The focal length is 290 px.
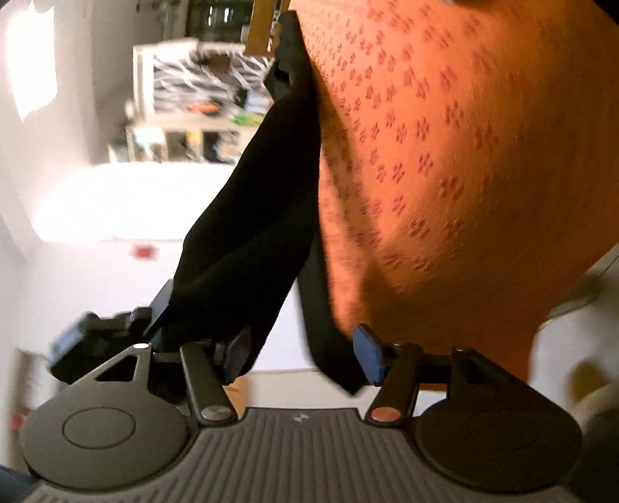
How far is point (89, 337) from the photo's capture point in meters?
0.142

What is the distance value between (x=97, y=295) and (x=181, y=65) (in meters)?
2.190

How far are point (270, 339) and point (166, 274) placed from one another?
2.468 ft

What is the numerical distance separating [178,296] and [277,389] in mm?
1303

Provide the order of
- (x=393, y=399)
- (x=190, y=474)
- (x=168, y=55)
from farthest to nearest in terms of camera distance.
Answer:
(x=168, y=55), (x=393, y=399), (x=190, y=474)

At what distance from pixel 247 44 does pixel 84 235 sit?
6.702ft

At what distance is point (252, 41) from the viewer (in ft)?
3.213

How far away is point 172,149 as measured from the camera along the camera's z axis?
261.0 cm

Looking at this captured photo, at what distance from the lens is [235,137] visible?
259.5cm

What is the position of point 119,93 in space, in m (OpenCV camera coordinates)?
(-2.374, -2.150, 2.685)

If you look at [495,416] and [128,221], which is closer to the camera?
[495,416]

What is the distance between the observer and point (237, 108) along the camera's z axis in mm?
2533

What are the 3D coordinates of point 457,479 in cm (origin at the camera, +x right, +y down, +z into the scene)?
(2.6, 3.8, 3.3)

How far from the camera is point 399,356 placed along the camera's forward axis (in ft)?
0.279

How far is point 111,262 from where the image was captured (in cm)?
173.0

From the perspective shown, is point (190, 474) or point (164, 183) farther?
point (164, 183)

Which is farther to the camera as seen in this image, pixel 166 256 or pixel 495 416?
pixel 166 256

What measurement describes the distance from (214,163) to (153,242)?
1.385m

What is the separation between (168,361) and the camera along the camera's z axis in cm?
8.0

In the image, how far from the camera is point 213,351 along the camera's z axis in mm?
91

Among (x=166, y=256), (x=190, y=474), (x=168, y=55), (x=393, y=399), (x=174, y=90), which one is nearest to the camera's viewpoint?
(x=190, y=474)

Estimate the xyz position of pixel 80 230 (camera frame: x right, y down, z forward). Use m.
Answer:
(-1.969, -0.254, 1.966)

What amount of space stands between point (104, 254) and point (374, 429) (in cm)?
227.7
